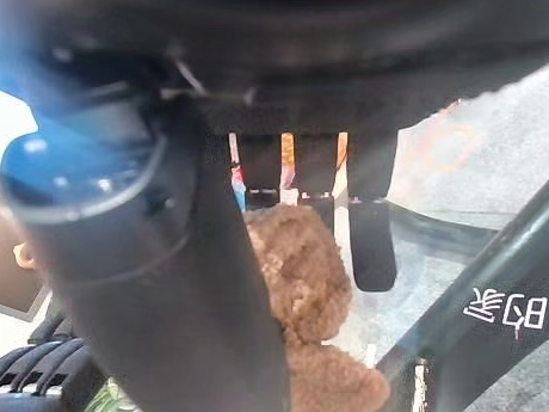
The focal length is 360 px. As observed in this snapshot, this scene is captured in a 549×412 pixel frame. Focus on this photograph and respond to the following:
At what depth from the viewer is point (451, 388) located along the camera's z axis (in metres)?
0.248

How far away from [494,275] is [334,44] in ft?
0.842

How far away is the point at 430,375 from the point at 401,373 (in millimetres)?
25

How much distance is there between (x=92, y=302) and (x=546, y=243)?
0.878 ft

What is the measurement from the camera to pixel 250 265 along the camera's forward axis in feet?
0.225

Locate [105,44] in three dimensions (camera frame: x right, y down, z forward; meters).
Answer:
(-0.022, -0.021, 0.048)

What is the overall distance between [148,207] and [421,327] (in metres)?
0.285

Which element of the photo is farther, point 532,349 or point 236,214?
point 532,349

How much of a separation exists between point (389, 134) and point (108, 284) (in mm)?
86

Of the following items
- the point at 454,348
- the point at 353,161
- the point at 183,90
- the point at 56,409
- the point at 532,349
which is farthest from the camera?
the point at 454,348

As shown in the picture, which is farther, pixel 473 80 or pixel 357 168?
pixel 357 168

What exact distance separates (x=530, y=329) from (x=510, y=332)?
1.3 centimetres

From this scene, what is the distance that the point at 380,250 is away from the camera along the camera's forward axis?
0.127 meters

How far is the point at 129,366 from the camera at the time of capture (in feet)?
0.204

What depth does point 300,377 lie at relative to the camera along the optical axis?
9.2 cm

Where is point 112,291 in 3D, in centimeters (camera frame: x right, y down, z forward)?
(-2.5, 1.3, 5.4)

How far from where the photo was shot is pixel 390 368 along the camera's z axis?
0.291 metres

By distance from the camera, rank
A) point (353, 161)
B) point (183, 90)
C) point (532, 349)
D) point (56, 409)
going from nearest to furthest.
point (183, 90), point (353, 161), point (56, 409), point (532, 349)

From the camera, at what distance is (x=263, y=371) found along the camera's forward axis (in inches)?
2.90

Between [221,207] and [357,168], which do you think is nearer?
[221,207]

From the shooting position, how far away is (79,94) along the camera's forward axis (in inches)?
2.02

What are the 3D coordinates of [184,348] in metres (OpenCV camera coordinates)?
(-0.016, 0.025, 0.062)

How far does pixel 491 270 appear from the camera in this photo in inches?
9.90
